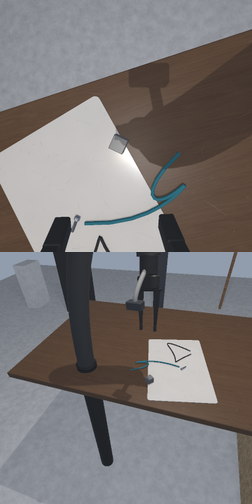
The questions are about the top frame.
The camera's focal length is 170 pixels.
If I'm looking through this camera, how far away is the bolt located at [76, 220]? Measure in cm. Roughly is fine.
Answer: 30 centimeters
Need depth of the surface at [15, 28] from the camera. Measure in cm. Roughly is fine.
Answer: 133 centimeters
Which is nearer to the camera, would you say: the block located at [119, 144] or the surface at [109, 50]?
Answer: the block located at [119, 144]
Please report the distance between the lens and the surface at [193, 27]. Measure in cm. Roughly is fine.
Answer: 118 centimeters
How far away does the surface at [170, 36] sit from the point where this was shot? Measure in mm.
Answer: 1202 millimeters
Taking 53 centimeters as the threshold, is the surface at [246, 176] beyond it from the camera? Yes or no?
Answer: no
